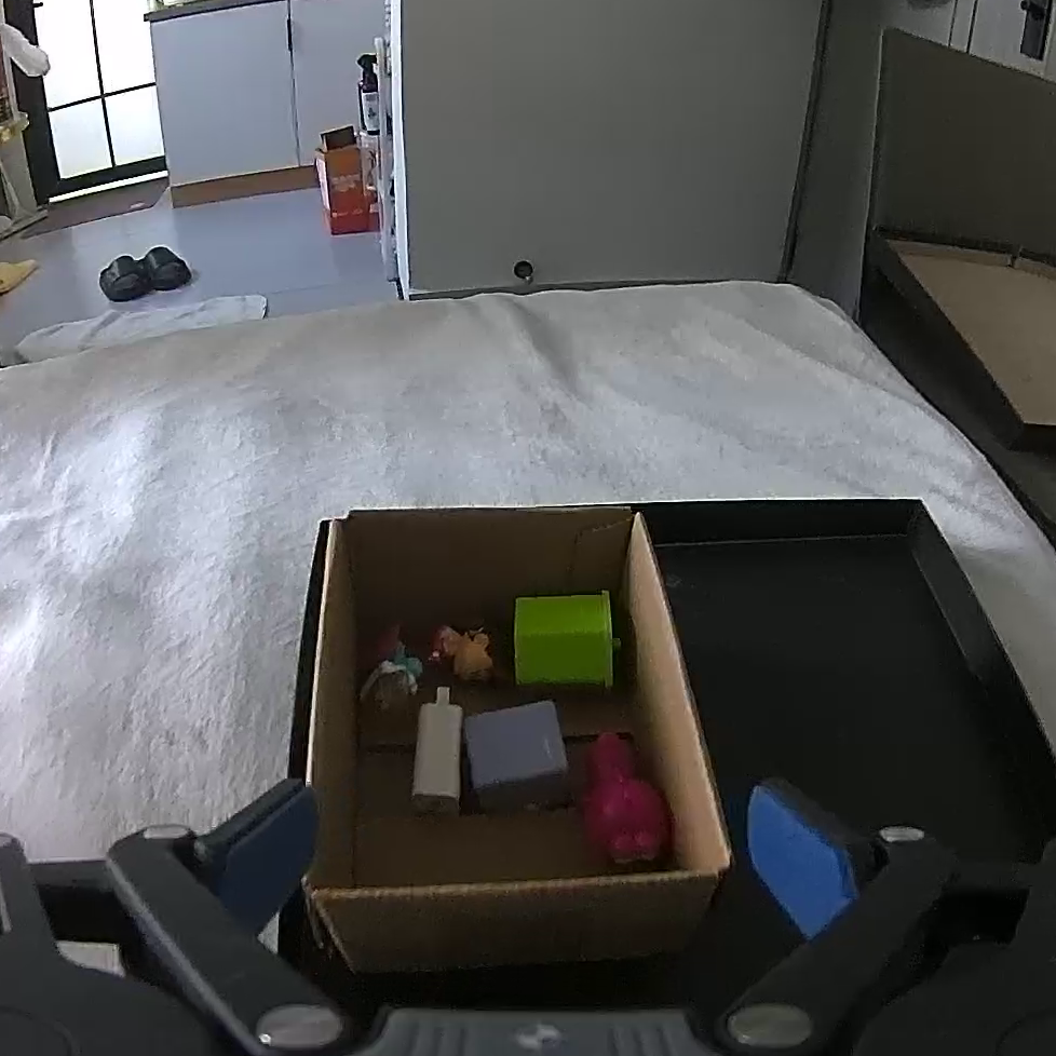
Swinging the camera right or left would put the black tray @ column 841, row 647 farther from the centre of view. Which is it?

left

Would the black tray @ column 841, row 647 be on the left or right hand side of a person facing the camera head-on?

left

